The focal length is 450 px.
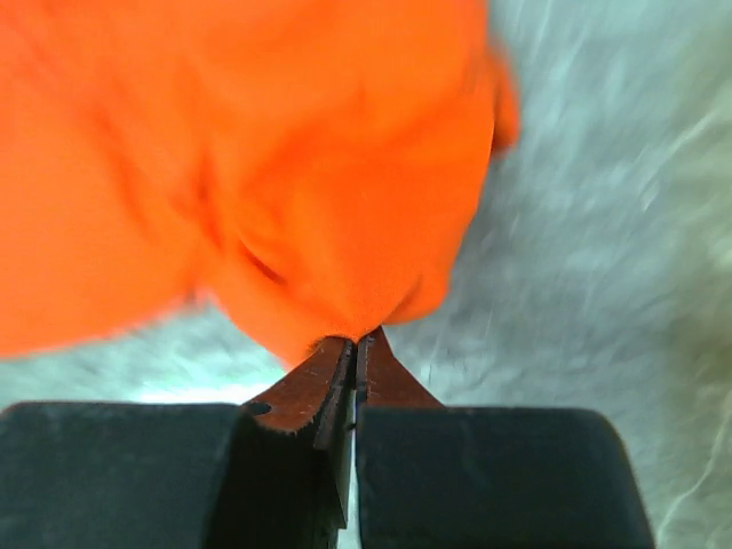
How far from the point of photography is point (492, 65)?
222mm

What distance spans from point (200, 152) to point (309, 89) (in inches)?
2.73

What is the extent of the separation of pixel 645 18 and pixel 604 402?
205mm

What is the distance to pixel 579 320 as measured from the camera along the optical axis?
0.24 m

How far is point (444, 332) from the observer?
0.25 meters

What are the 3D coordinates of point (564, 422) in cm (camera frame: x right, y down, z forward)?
(1.4, 1.1, 3.3)

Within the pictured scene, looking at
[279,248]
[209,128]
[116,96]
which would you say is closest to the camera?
[279,248]

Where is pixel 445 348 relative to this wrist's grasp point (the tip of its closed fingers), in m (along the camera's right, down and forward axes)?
(0.044, 0.023, 0.099)

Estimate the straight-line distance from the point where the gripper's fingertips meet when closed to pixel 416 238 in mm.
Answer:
60

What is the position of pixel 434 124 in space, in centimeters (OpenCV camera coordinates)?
(2.8, -6.9, 21.1)

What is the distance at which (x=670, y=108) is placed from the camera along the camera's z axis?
235 mm

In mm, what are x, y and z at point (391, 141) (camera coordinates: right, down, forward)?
(8, -62, 212)

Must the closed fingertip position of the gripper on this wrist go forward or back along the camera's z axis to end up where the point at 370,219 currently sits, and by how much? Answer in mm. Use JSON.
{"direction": "forward", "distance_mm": 47}

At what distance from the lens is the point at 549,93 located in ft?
0.79

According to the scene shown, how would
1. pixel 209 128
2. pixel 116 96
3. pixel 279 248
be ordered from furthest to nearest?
pixel 116 96, pixel 209 128, pixel 279 248

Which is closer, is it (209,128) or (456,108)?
(456,108)

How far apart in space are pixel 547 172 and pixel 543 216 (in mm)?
24

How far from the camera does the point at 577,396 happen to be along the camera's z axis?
0.24 meters

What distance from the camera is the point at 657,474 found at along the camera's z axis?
23.7 centimetres

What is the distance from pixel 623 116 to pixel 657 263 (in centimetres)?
8.0

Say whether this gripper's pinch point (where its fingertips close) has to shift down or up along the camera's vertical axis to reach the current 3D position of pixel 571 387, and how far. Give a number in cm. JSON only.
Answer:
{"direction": "down", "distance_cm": 4.4}

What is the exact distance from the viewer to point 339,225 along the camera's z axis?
194 mm

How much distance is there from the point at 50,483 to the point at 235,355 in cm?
24.0

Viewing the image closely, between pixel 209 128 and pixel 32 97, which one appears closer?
pixel 209 128

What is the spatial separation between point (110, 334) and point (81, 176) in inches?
3.70

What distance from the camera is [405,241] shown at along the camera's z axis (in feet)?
0.63
